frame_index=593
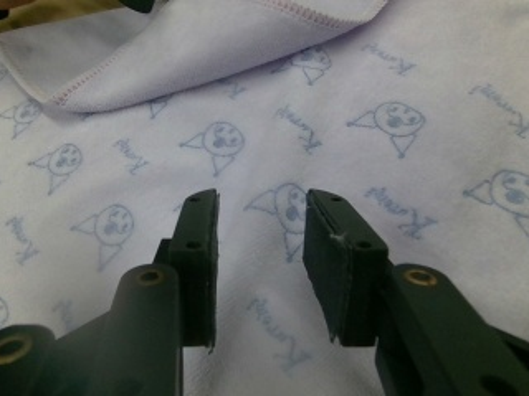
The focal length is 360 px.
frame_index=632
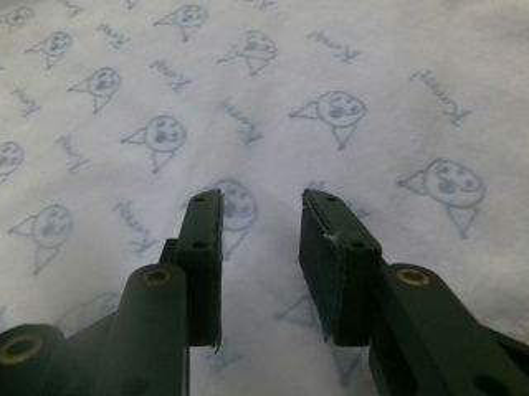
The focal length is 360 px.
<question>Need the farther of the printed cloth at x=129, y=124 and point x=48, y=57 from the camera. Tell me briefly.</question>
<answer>Looks like point x=48, y=57.</answer>
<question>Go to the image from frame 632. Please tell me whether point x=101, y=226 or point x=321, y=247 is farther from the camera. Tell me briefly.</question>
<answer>Point x=101, y=226.</answer>
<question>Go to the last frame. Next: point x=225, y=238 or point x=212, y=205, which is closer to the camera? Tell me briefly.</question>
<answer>It's point x=212, y=205.</answer>
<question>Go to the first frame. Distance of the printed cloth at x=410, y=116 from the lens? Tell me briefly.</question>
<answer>That's 6in.</answer>
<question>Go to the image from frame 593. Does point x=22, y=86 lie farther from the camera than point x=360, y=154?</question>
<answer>Yes</answer>
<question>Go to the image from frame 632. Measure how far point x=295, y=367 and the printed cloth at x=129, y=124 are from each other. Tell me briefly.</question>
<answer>Somewhere around 5in.</answer>
